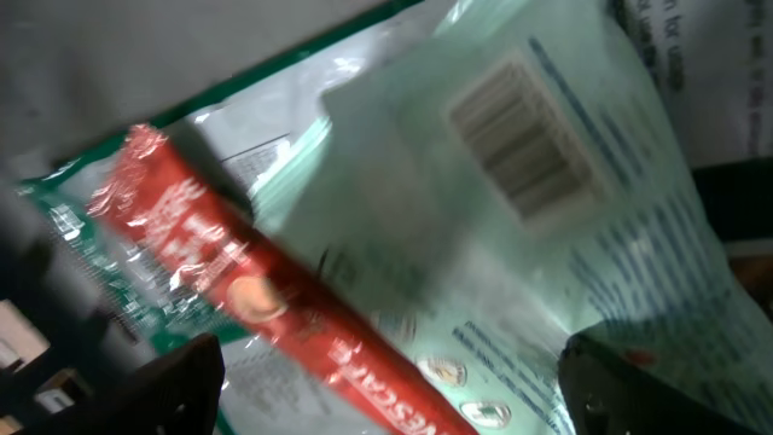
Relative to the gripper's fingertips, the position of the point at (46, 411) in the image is lower.
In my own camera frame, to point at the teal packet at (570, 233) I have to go up.
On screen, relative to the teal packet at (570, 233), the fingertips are lower.
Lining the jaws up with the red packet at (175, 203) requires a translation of 57 millimetres to the left and 29 millimetres up.
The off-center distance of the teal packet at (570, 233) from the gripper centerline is 40 millimetres to the right.
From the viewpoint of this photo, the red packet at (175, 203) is 106 millimetres away.
